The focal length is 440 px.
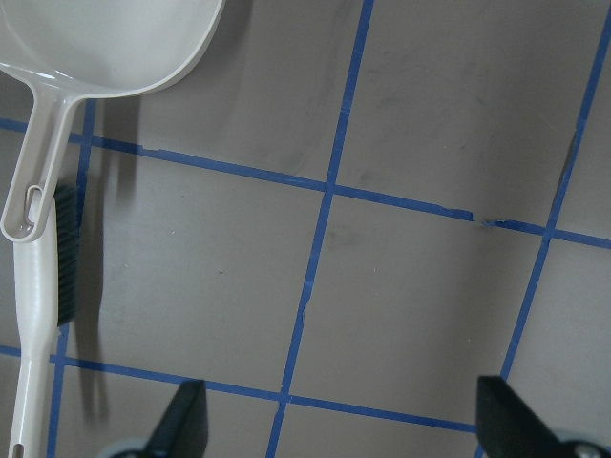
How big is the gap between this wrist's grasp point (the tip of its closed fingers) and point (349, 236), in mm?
301

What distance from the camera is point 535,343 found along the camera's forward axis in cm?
48.4

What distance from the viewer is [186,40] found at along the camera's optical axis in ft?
1.357

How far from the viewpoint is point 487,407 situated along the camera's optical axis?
0.137 meters

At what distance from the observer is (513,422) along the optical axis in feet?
0.392

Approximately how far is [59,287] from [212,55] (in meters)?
0.269

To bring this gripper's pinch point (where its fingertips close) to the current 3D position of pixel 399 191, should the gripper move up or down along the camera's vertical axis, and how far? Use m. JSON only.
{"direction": "up", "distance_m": 0.095}

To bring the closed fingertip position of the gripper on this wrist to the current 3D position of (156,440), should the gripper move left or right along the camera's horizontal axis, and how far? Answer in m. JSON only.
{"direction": "left", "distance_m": 0.050}

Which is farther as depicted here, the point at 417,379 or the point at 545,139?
the point at 417,379

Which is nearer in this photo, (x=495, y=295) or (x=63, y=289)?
(x=63, y=289)

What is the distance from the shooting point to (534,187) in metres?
0.451

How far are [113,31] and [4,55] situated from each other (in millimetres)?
98

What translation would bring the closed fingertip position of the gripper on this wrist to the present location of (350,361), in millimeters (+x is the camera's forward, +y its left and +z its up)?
(322, -32, -88)

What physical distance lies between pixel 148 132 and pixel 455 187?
0.311 m

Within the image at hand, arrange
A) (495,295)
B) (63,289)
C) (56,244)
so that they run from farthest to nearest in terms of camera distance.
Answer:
(495,295) > (63,289) > (56,244)

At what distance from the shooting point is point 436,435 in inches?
19.76

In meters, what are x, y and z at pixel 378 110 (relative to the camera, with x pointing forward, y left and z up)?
(0.433, -0.066, 0.114)

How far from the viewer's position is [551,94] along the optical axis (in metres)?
0.434

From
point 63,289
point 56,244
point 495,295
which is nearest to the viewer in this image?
point 56,244

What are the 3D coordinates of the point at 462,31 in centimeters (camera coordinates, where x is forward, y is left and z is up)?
(42.1, -14.5, 18.6)

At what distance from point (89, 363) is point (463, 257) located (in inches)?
16.34

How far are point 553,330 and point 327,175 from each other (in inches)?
11.85

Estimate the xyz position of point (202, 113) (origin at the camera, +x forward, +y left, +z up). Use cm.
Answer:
(42.9, 10.5, 11.0)

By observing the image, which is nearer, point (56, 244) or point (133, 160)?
point (56, 244)

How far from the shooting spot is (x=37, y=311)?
0.402 m

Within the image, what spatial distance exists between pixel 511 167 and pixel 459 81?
0.333 ft

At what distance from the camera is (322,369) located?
0.483 metres
